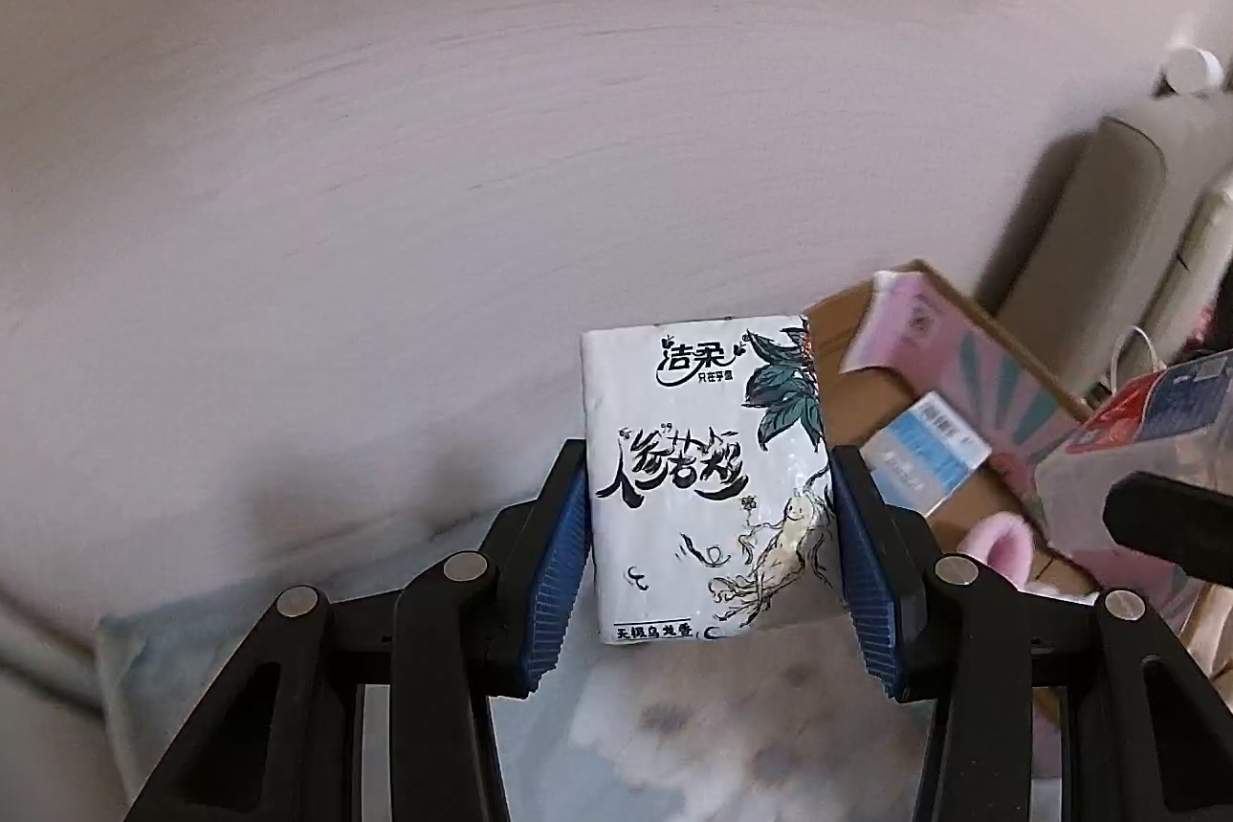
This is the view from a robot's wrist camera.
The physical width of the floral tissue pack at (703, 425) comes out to 4.4 centimeters.
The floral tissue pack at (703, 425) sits 11.0 centimeters from the camera.
